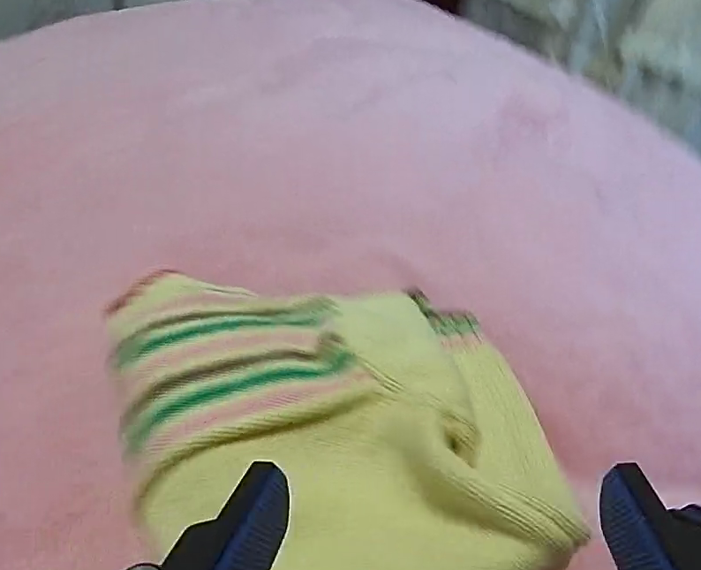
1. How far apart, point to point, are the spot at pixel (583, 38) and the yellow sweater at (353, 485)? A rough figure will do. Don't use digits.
one hundred forty centimetres
